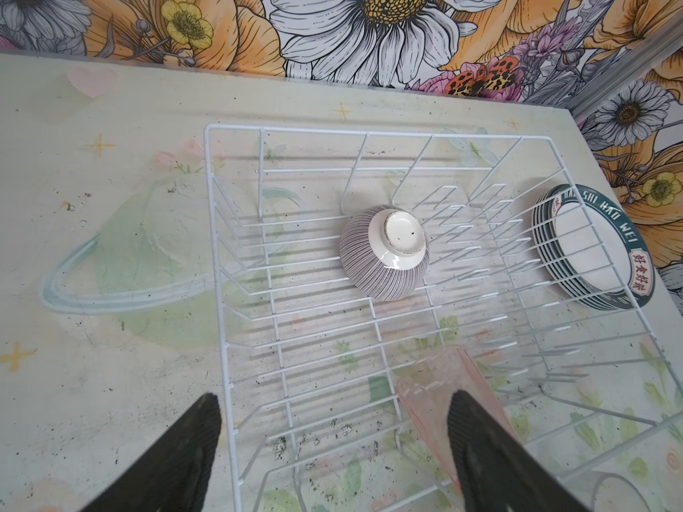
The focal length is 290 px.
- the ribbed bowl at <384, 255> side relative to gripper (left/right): right
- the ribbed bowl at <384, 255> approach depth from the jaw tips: 0.208 m
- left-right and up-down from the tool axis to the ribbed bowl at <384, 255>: 0.054 m to the right and 0.057 m down
